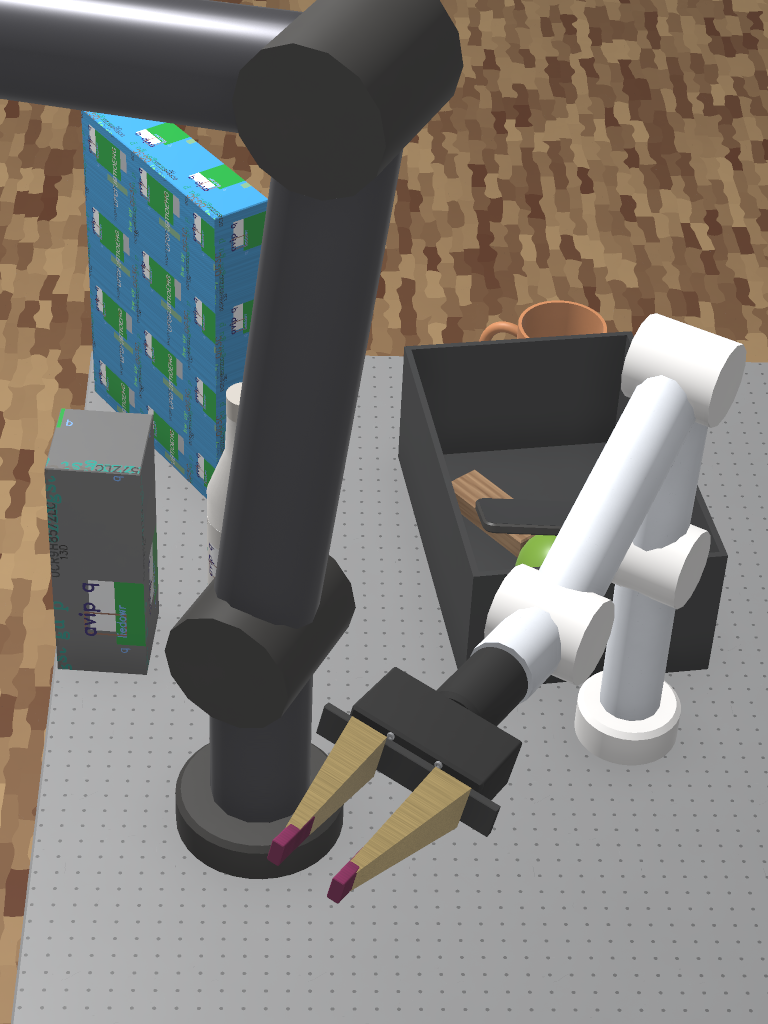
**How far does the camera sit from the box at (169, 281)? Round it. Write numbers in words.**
One hundred ninety-two centimetres

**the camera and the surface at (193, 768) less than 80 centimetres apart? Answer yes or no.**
No

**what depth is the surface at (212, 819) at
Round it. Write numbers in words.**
One hundred sixty-eight centimetres

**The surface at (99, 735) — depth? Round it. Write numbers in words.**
One hundred seventy-nine centimetres

